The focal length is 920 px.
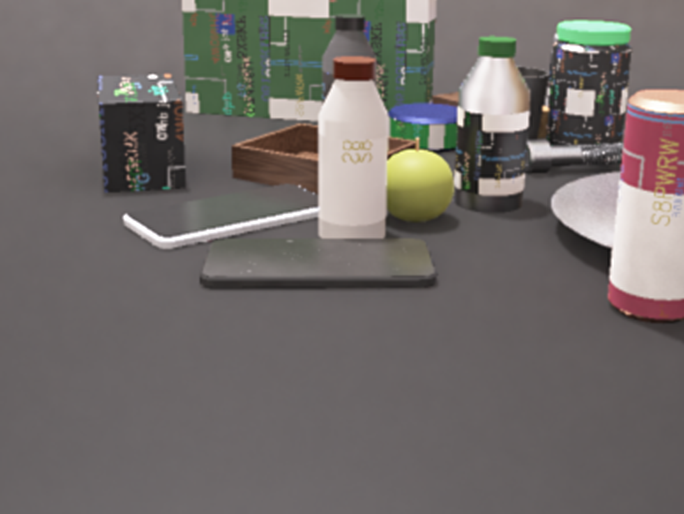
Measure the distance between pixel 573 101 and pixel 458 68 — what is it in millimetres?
573

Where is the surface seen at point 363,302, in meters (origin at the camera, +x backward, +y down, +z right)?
(-0.576, 0.028, 0.013)

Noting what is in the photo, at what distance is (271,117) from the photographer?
1062mm

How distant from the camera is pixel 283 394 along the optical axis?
0.470 m

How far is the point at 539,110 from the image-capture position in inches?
34.22

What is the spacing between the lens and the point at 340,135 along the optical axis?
25.38 inches

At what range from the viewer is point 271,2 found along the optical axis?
101.5 cm

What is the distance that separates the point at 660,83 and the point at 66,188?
897 mm

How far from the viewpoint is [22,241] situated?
675mm

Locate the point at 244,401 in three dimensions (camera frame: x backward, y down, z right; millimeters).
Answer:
(-464, 71, -48)

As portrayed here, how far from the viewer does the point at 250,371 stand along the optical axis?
49.3cm

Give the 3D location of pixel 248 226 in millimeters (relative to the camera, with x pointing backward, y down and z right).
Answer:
(-692, -23, -70)

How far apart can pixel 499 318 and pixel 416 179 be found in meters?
0.169

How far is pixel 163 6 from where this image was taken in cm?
220.3

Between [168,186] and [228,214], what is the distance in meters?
0.110

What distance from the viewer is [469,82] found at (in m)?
0.726
